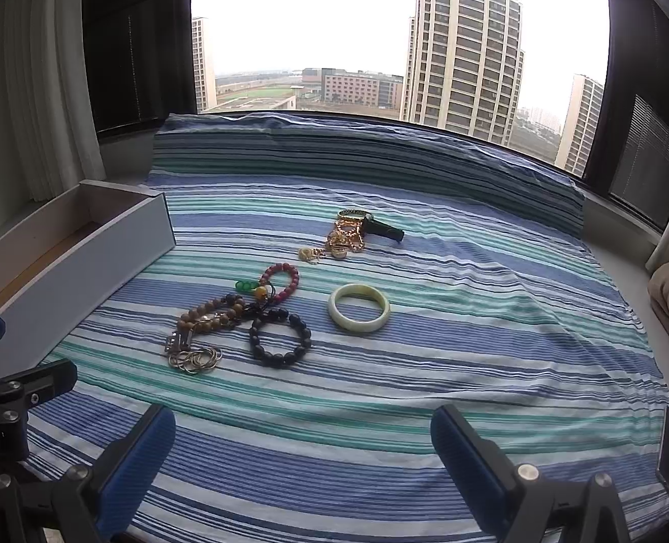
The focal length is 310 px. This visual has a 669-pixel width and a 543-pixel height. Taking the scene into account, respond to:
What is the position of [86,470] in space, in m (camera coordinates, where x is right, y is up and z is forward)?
(-0.068, -0.053, 0.051)

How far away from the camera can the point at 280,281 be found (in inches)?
16.69

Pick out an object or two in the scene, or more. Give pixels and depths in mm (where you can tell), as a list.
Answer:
- brown wooden bead bracelet (208,317)
- pale jade bangle (359,311)
- open white box (67,267): 290 mm
- black bead bracelet (279,338)
- red bead bracelet (281,279)

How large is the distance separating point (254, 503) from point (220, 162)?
0.747m

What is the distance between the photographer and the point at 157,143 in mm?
718

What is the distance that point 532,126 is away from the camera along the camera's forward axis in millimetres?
731

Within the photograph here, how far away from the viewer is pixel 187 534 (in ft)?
0.536

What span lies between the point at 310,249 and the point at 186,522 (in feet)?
1.289

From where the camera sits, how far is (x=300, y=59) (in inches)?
29.18

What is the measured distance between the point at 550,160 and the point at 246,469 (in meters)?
1.085

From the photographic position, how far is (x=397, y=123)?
758 millimetres

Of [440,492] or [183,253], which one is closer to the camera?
[440,492]

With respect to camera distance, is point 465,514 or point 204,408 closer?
point 465,514

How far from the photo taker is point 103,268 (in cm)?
34.7

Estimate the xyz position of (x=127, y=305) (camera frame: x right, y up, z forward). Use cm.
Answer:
(-28.3, -4.0, 36.0)

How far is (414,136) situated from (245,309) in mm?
583

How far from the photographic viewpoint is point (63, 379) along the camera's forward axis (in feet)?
0.347

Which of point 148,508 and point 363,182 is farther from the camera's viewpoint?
point 363,182
